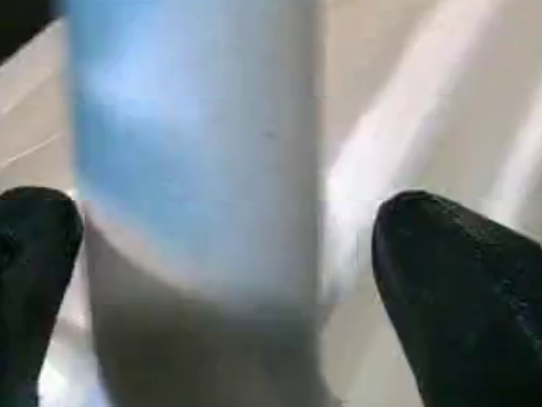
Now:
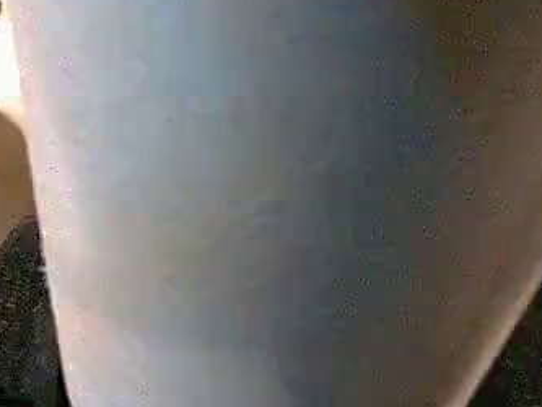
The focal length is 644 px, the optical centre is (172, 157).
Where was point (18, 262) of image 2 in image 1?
on the gripper
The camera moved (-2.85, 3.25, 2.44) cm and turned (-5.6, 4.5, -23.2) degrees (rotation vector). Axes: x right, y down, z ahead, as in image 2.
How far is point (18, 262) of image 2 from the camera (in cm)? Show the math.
In image 1: it moves with the camera, so can't triangulate
Estimated depth ≈ 8.7 cm
